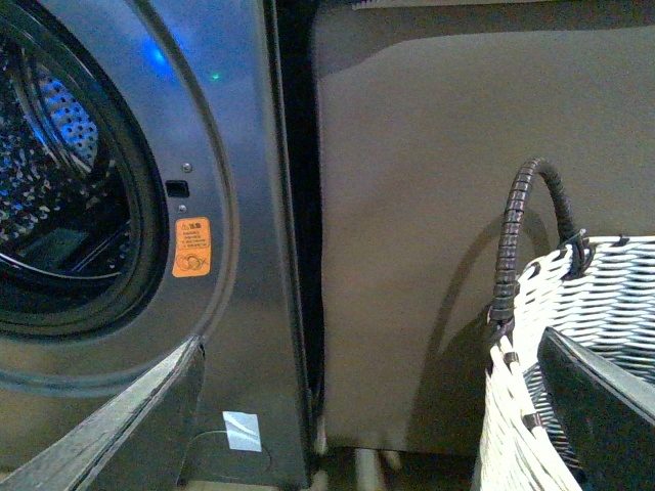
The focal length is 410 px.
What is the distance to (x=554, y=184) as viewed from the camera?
0.934ft

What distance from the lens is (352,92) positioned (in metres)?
0.303

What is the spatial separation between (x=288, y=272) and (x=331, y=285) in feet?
0.172

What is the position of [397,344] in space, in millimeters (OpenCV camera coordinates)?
(72, 98, 426)

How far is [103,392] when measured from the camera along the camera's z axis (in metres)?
0.482

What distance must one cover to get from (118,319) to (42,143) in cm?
55.7

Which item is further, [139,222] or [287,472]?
[287,472]

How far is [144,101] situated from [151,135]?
2.6cm

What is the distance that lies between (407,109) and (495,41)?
7.2cm

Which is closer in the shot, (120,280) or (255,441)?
(120,280)

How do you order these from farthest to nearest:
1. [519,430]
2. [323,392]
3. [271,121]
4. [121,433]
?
[323,392]
[271,121]
[519,430]
[121,433]

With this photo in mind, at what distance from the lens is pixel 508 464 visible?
7.65 inches

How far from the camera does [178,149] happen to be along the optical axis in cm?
32.2

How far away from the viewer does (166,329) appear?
42.1cm

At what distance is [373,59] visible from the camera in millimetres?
290

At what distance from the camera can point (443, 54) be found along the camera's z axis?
0.928ft

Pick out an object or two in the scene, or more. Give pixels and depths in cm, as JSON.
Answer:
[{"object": "white wicker basket", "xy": [574, 307], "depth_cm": 35.3}, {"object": "dark arched handle", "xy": [511, 235], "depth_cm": 22.1}]

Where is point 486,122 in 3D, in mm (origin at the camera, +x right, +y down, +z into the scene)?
(118, -96, 302)
